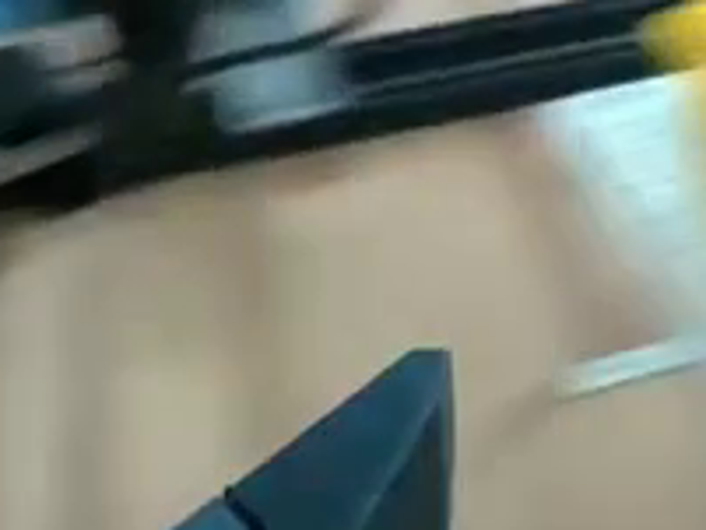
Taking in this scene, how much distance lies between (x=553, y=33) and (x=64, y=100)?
394 millimetres

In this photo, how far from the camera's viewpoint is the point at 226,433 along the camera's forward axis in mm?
474

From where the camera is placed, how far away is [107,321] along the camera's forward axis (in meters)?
0.534

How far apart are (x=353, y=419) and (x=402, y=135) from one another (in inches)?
21.07

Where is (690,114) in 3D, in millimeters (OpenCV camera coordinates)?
(111, -50, 365)

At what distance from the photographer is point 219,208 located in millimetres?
588

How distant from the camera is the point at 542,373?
474 mm

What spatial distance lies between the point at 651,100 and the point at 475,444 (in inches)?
6.14

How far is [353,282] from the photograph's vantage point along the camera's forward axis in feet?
1.750

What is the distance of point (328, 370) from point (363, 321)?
0.031 meters

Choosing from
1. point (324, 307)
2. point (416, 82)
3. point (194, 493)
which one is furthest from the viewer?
point (416, 82)

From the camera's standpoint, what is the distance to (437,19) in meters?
0.683

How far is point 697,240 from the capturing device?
1.055 feet

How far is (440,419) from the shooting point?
95 millimetres

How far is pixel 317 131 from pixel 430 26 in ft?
0.373

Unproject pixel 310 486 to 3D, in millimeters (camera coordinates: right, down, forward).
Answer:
(-2, 15, 78)

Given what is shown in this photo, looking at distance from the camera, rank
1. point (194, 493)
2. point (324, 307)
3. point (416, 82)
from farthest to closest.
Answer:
1. point (416, 82)
2. point (324, 307)
3. point (194, 493)

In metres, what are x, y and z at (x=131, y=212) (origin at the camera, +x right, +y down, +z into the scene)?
(-0.107, -0.027, 0.593)

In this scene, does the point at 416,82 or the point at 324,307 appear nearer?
the point at 324,307

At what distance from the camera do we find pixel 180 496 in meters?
0.454

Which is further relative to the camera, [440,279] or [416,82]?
[416,82]

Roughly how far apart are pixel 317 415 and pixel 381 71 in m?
0.234

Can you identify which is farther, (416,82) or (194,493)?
(416,82)
